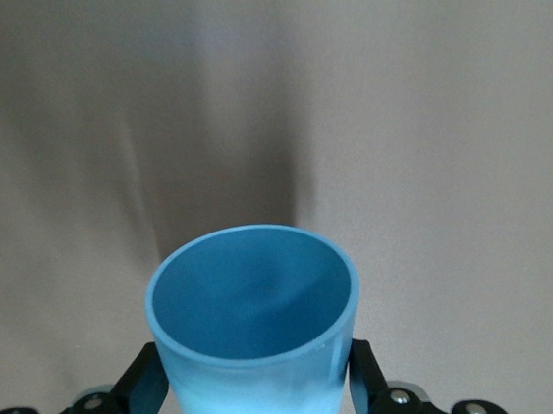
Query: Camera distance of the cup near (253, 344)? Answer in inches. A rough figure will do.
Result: ~7 inches
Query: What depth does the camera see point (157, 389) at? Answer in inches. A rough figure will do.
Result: ~6 inches
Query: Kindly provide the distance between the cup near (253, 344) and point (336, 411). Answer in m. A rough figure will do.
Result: ~0.05 meters
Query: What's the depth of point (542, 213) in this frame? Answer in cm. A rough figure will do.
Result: ~23 centimeters
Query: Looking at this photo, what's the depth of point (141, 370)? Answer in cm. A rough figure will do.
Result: ~13 centimeters
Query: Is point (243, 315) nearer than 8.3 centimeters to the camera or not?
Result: Nope
